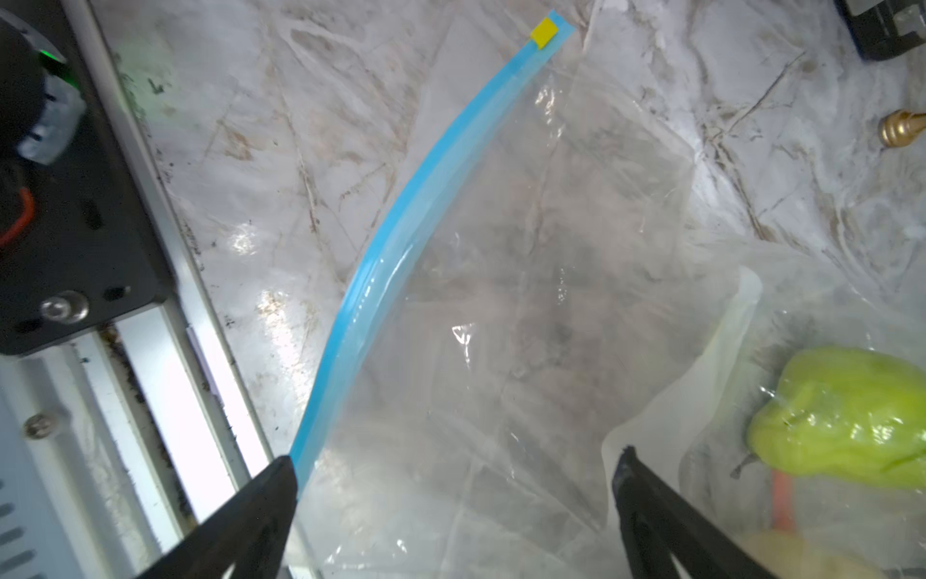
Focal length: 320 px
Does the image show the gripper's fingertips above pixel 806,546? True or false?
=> True.
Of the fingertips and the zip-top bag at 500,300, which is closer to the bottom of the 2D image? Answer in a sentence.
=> The fingertips are nearer the bottom of the 2D image than the zip-top bag at 500,300.
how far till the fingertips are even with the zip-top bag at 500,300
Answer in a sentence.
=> The axial distance from the jaws to the zip-top bag at 500,300 is 0.10 metres.
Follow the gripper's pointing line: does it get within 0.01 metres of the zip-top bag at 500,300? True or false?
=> false
